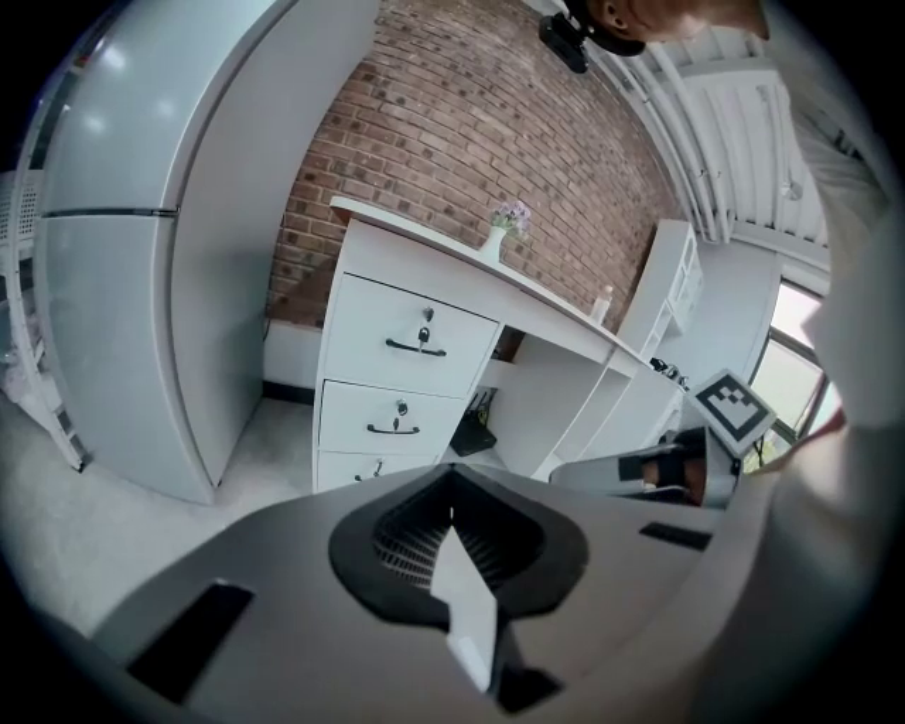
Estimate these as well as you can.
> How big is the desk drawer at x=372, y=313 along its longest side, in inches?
11.6 in
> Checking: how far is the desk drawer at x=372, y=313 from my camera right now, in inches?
12.8 in
